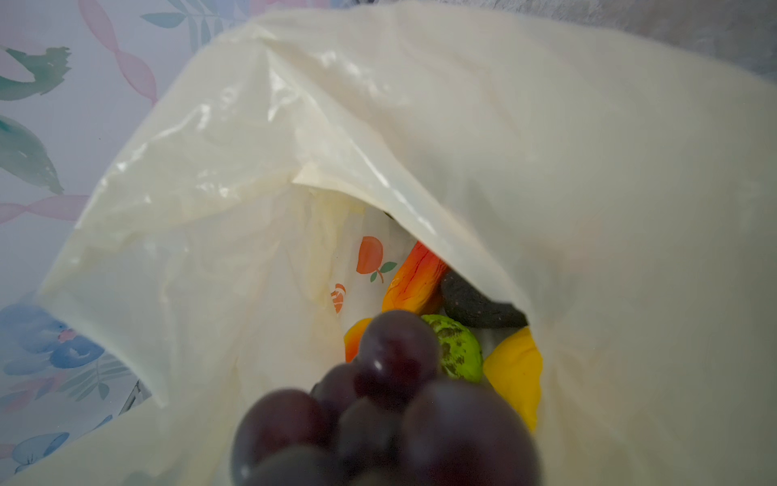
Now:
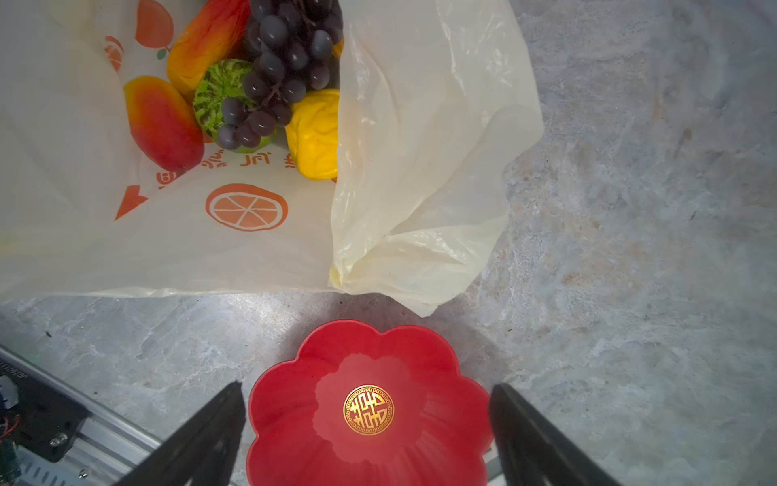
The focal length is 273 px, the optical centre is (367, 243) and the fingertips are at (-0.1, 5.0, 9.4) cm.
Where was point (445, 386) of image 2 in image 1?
out of view
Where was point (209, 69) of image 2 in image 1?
[418, 314]
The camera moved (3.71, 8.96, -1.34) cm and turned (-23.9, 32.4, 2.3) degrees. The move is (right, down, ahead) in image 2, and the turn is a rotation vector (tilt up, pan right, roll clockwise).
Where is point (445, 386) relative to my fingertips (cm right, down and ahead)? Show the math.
In image 1: out of view, so can't triangulate
Depth by eye ≈ 30.8 cm
Right of the camera ≈ 8.8 cm
Down from the camera ≈ 15.1 cm
From the fingertips = (right, down, depth) - fingertips = (8.8, 15.1, 30.8) - (-0.1, 5.0, 9.4) = (8.9, 10.1, 21.4) cm
Between the fingers? no
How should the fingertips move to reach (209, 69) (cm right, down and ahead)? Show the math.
In image 1: (418, 314)
Lens distortion: small, but non-square pixels can throw off triangulation
Depth by eye ≈ 22.9 cm
Right of the camera ≈ -13.3 cm
Down from the camera ≈ -13.8 cm
From the fingertips = (right, down, depth) - fingertips = (-13.3, -13.8, 22.9) - (-0.1, 5.0, 9.4) = (-13.2, -18.8, 13.5) cm
Between the fingers? no
